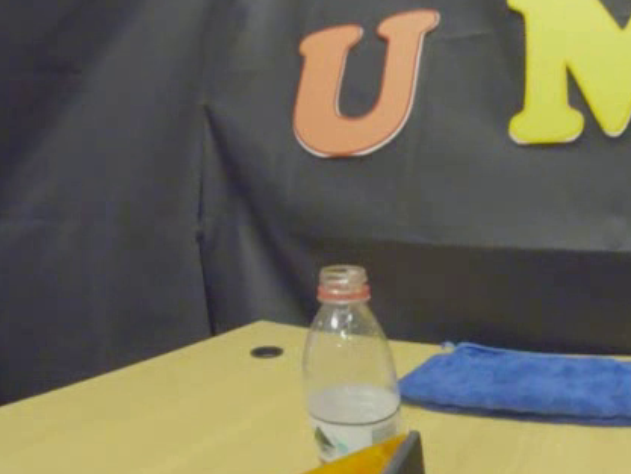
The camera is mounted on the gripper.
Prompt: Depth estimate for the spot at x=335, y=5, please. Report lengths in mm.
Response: Roughly 926 millimeters.

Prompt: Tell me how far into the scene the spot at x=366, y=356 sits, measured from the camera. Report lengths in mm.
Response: Roughly 283 millimeters.

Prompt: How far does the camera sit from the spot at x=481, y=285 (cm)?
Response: Roughly 69.0 centimeters.

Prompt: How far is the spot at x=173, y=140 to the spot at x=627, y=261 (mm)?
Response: Roughly 972 millimeters.

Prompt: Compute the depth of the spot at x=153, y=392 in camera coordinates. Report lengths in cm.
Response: Roughly 63.0 centimeters.

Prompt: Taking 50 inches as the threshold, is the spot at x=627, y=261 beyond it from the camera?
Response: Nope.

